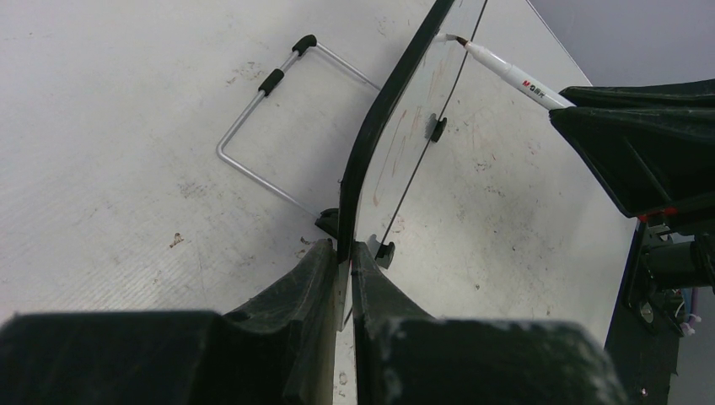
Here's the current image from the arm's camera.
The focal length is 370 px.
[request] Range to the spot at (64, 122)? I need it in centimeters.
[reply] About 24 centimeters
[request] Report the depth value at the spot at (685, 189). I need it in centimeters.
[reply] About 20 centimeters
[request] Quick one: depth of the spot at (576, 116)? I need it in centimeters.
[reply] About 21 centimeters
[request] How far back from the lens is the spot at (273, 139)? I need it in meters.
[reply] About 0.31 meters
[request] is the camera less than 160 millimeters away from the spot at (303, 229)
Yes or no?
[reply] No
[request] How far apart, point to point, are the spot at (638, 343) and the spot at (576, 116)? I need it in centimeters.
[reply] About 43 centimeters
